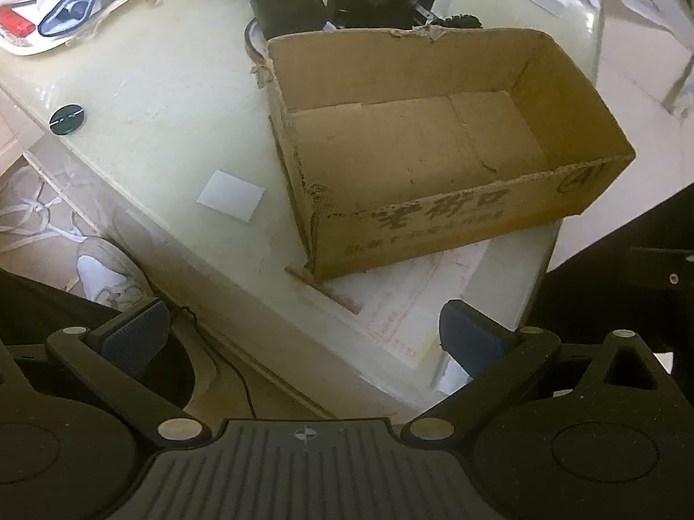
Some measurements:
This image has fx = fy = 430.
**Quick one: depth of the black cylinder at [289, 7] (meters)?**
About 0.315 meters

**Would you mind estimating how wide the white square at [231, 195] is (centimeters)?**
About 2.7 centimeters

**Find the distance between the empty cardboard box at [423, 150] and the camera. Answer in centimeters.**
About 30.9 centimeters

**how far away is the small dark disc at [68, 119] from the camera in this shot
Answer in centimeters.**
About 30.1 centimeters

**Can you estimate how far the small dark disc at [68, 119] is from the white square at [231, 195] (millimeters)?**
About 155 millimeters

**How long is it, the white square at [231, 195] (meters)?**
About 0.039 meters

